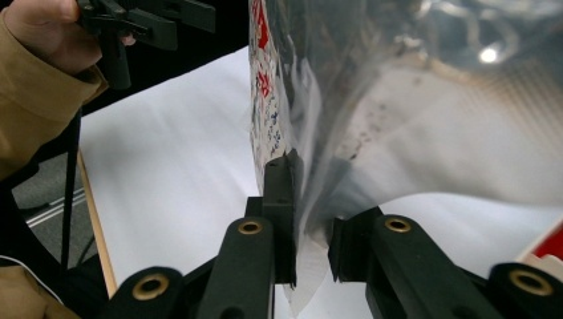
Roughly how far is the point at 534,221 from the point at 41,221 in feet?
5.32

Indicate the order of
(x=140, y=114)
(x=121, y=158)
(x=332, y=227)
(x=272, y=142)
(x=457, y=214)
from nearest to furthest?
(x=332, y=227)
(x=272, y=142)
(x=457, y=214)
(x=121, y=158)
(x=140, y=114)

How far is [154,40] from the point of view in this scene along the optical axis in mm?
243

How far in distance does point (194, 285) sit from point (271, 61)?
0.300 feet

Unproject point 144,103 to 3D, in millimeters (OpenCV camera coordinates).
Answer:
(-241, -99, 505)

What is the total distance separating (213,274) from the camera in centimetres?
5.6

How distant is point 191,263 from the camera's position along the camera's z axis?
292mm

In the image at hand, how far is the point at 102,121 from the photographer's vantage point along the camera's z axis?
48.3 cm

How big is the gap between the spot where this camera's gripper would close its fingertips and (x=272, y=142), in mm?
43

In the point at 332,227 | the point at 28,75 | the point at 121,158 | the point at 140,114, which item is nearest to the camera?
the point at 332,227

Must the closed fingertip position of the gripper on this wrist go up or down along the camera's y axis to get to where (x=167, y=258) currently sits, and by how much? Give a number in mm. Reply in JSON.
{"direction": "down", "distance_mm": 97}

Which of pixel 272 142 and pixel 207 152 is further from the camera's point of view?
pixel 207 152

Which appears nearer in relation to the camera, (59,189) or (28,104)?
(28,104)

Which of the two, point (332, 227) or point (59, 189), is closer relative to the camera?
point (332, 227)

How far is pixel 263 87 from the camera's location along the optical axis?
0.16 metres

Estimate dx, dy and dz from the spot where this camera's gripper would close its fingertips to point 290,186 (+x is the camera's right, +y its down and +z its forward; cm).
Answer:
(-0.6, 0.2, -2.5)

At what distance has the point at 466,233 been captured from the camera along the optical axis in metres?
0.28

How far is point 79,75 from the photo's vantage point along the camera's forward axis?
361 mm

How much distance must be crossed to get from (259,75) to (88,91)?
0.30 m

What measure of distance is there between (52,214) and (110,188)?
1194 millimetres

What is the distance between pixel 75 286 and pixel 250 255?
0.45m

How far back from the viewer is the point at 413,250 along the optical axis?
0.205 feet

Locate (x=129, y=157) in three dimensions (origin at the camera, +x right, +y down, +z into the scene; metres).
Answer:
(-0.218, -0.003, 0.413)

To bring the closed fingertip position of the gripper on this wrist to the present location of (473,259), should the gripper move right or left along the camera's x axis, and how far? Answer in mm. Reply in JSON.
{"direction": "right", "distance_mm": 165}

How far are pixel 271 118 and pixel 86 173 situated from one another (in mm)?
377

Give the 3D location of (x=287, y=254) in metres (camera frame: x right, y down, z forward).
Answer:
(0.002, 0.026, 0.079)

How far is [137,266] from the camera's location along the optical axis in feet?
0.98
